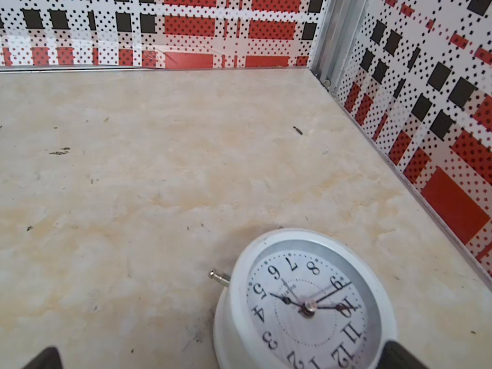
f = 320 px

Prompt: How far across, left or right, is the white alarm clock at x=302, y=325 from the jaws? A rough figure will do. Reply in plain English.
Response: About 4 centimeters right, I think.

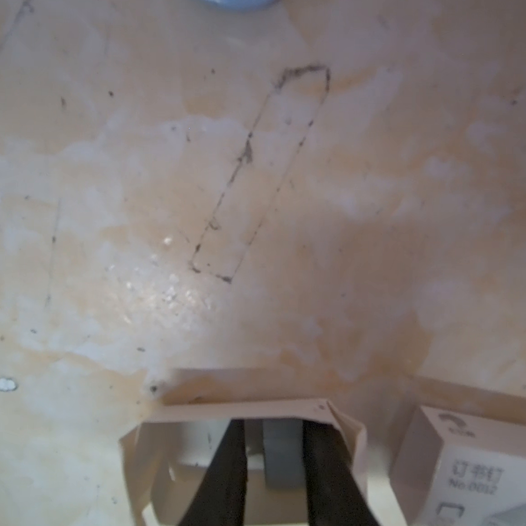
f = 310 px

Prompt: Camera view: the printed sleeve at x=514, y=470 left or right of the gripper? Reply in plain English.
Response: Should be right.

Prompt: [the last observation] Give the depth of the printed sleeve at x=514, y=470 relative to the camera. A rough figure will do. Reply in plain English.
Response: 8 centimeters from the camera.

